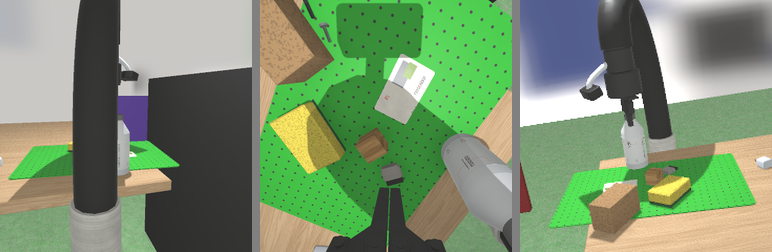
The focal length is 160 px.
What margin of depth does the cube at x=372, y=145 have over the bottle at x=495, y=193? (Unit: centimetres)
About 8.7cm.

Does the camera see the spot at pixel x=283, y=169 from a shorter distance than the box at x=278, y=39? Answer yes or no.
No.

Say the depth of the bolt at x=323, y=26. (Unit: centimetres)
About 21.1cm.

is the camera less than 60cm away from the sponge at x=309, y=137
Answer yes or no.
Yes.

